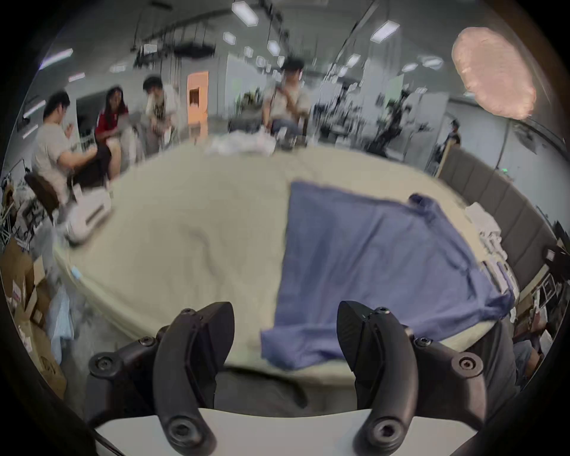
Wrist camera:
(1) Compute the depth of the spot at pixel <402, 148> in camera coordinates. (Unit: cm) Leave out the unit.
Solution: 295.4
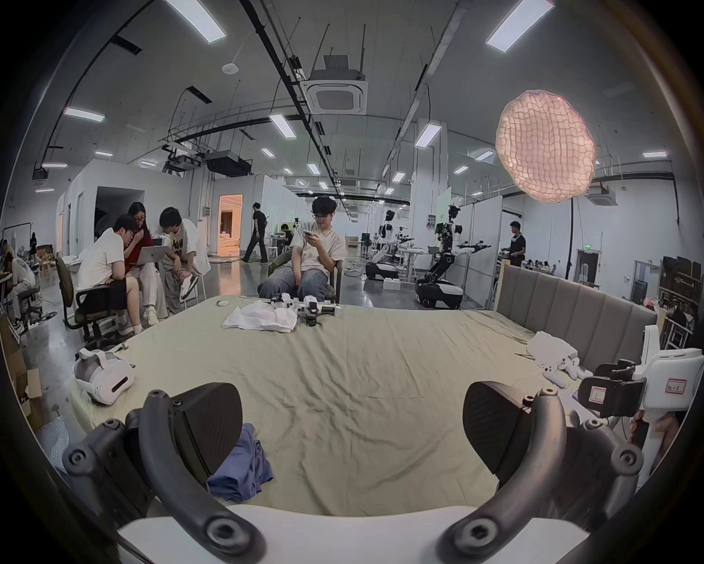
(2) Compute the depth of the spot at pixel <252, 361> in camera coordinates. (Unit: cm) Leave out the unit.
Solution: 60.5
